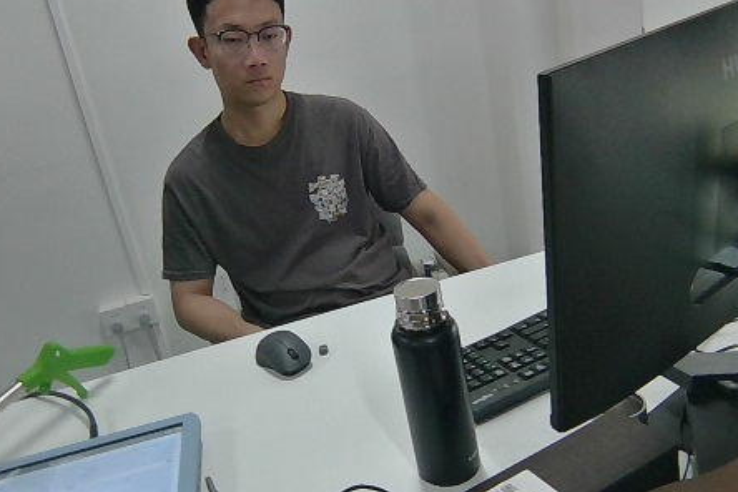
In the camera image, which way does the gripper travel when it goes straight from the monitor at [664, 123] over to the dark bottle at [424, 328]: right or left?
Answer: left
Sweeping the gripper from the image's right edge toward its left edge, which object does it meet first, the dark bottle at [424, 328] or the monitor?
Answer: the monitor
